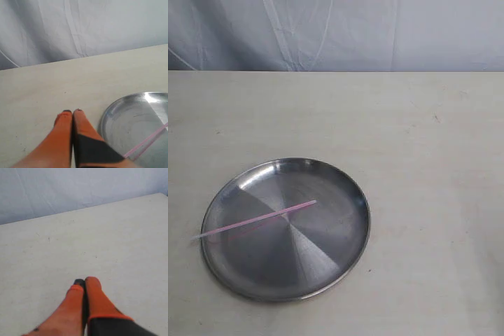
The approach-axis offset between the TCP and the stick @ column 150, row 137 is 6.4 inches.
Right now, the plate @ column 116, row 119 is 10.6 inches from the gripper tips.
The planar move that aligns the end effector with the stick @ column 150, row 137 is 5.8 inches to the right and 5.8 inches down.
